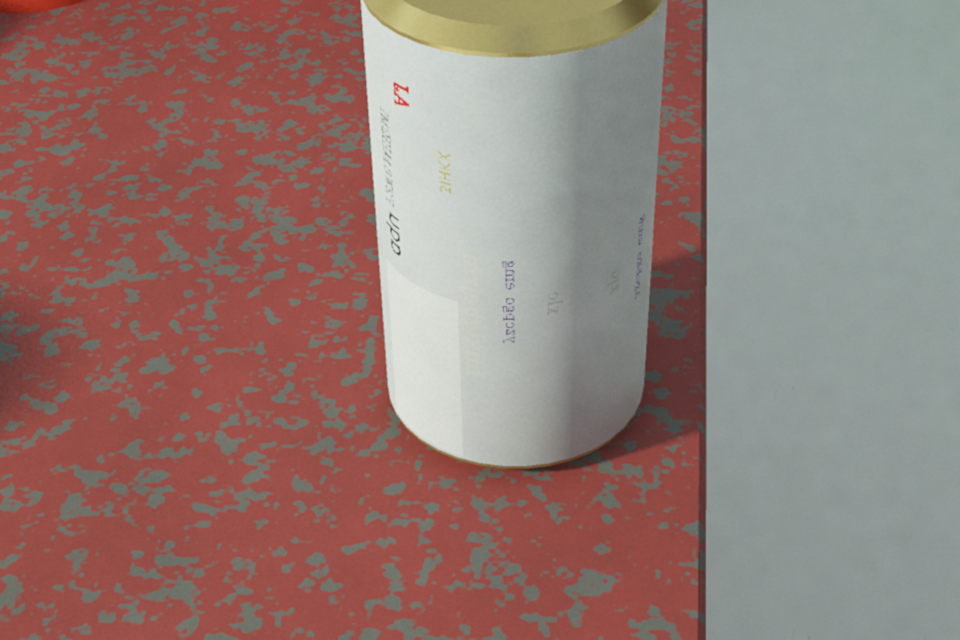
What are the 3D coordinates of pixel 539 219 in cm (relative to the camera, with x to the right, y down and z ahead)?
(1.3, -2.2, 34.2)

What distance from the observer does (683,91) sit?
53.5cm

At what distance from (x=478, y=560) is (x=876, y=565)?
108.7 cm

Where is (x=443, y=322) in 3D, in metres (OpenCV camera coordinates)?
(-0.008, 0.001, 0.365)

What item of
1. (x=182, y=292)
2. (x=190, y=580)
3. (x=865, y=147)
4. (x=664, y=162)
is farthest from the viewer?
(x=865, y=147)

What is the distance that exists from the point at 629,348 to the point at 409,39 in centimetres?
10.0

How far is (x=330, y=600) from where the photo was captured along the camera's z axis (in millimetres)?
360

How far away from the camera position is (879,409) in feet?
5.07

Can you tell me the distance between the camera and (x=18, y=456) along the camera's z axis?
1.312 ft

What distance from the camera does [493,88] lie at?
0.32 meters

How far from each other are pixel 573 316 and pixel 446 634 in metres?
0.08

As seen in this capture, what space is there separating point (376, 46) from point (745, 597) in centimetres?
109.6

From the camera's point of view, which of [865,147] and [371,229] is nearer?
[371,229]

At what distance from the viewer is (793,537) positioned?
1415mm

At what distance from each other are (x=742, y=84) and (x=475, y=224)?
1752 mm

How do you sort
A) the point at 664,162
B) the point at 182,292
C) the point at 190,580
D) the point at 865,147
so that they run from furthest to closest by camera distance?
the point at 865,147, the point at 664,162, the point at 182,292, the point at 190,580

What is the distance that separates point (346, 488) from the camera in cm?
38.9

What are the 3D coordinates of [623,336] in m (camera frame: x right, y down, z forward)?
(0.034, 0.004, 0.377)

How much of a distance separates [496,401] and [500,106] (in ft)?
0.26

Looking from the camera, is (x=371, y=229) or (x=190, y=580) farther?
(x=371, y=229)

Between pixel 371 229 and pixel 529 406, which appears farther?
pixel 371 229

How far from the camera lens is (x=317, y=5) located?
0.59 meters

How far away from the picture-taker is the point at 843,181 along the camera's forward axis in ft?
6.10
